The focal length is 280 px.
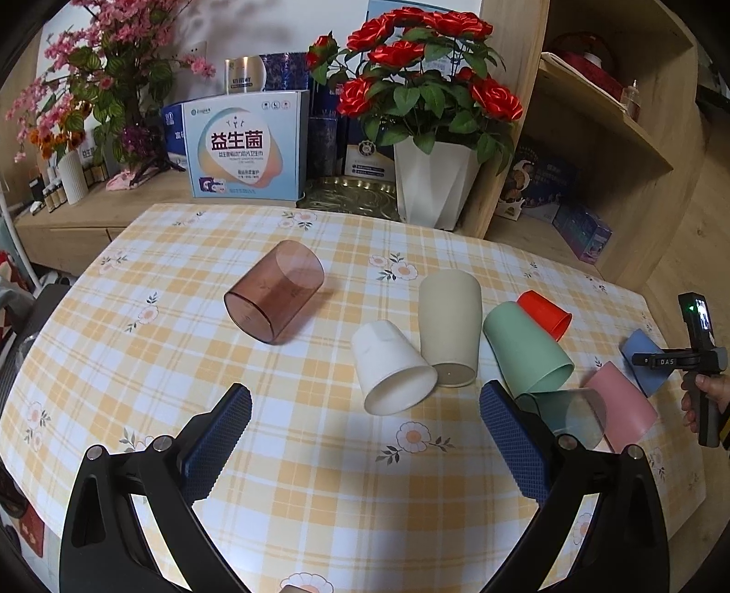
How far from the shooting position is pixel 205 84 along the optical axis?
1.946 ft

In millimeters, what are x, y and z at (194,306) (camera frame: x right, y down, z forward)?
(-207, 11, 298)

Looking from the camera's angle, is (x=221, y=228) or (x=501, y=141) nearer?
(x=501, y=141)

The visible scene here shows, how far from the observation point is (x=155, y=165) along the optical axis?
2.184ft

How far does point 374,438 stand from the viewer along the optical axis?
222mm

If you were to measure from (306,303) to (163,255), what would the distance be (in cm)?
26.0

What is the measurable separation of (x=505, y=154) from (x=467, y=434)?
1.220ft

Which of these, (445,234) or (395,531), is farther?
(445,234)

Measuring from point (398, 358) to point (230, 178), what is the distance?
0.55 m

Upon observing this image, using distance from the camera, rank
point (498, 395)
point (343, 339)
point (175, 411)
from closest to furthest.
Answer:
point (498, 395)
point (175, 411)
point (343, 339)

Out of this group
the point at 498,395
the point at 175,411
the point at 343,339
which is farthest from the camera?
the point at 343,339

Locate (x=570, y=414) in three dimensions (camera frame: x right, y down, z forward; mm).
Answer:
(180, 102, 183)

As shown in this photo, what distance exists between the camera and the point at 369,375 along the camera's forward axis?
215mm

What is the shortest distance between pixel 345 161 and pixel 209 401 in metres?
0.65

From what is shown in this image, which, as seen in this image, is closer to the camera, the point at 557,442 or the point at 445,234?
the point at 557,442

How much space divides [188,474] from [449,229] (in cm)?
55.8

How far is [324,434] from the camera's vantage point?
220mm

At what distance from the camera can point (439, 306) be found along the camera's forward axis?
0.27 meters

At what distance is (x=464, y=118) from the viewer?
318 mm

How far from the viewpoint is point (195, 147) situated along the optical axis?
47.8 cm

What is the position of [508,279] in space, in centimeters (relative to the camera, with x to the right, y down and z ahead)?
(23.7, -3.0, 42.4)

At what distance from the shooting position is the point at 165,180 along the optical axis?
0.65 metres

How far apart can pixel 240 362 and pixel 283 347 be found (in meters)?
0.05
